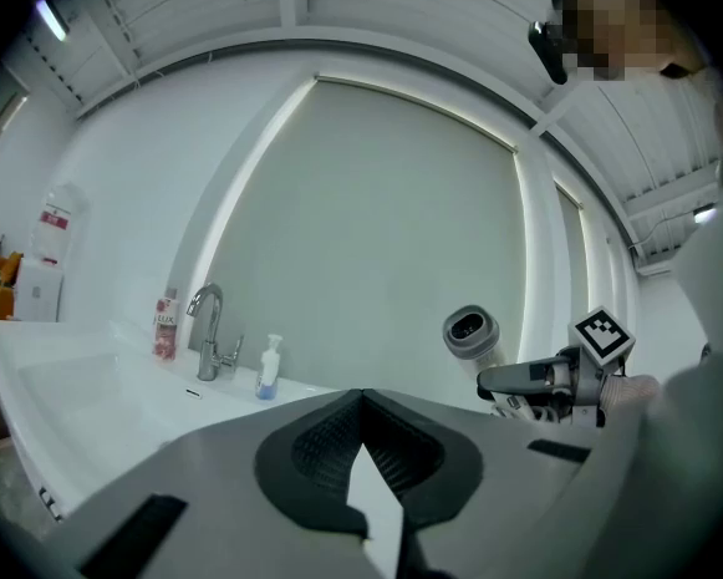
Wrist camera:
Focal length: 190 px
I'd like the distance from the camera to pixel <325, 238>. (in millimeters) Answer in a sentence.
Pixel <325, 238> sits about 706mm away.

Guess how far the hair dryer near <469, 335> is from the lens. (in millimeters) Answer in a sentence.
Its depth is about 204mm.

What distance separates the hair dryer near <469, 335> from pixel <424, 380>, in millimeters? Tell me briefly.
584mm

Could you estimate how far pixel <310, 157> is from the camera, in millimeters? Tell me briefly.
756mm, roughly.

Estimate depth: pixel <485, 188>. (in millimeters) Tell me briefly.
Close to 903mm.

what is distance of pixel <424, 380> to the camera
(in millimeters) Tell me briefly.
684mm, roughly.

